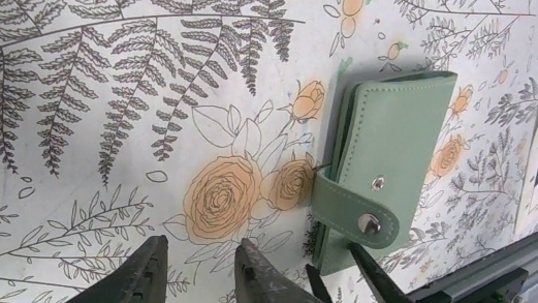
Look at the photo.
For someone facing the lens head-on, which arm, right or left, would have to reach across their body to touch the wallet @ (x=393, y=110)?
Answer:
right
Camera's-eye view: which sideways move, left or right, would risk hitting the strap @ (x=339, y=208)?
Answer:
right
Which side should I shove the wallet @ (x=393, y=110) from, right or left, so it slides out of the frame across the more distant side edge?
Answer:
right
